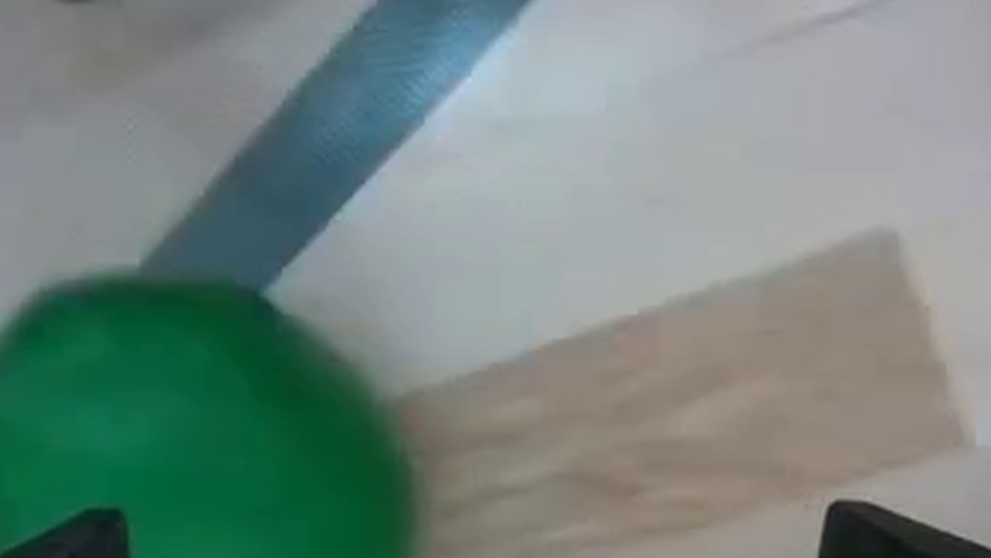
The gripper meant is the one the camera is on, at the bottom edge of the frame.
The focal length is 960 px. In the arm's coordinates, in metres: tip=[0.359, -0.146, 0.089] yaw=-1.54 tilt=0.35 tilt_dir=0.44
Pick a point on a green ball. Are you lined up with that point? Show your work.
Green ball: at (188, 470)
Going straight down, the gripper lands at: (501, 459)
Error right in the image ≈ -0.048 m
Error up in the image ≈ 0.003 m
Image right, in the arm's axes = (cos(yaw), sin(yaw)) = (cos(-1.54), sin(-1.54)) = (0.031, -1.000)
Image up, in the arm's axes = (-sin(yaw), cos(yaw)) = (1.000, 0.031)
Move = error right · image right + error up · image up = -0.048 · (0.031, -1.000) + 0.003 · (1.000, 0.031) = (0.002, 0.048) m
New position = tip + move = (0.359, -0.146) + (0.002, 0.048) = (0.361, -0.098) m
Length of the move = √(0.002² + 0.048²) = 0.048 m
Lined up (within 0.02 m)? 0.048 ≥ 0.02, so no
